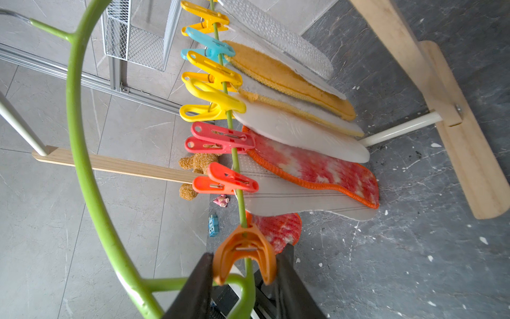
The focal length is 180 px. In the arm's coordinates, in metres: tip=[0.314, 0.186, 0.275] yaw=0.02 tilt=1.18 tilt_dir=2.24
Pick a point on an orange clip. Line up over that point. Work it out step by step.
Orange clip: at (247, 244)
Going straight down, the gripper lands at: (246, 261)
Gap right in the image ≈ 0.001 m
Gap up in the image ≈ 0.008 m
Image right, in the arm's axes = (cos(yaw), sin(yaw)) = (cos(0.02), sin(0.02)) = (1.000, 0.020)
Image up, in the arm's axes = (-sin(yaw), cos(yaw)) = (-0.020, 1.000)
Move = gap right × image right + gap up × image up = 0.001 × (1.000, 0.020) + 0.008 × (-0.020, 1.000) = (0.001, 0.008) m
Target = tip + move = (0.314, 0.186) + (0.001, 0.008) = (0.315, 0.194) m
Distance to move = √(0.001² + 0.008²) = 0.008 m
Lined up to begin with (within 0.02 m)? 0.008 < 0.02, so yes
